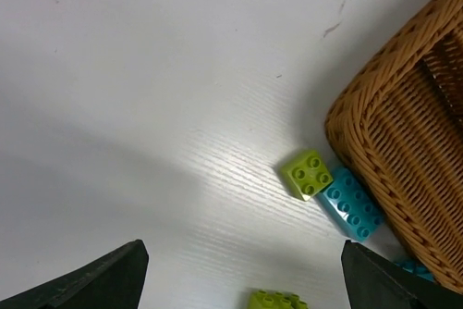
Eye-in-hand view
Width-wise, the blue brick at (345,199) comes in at 3.5 cm.
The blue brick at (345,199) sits 31.4 cm from the camera.
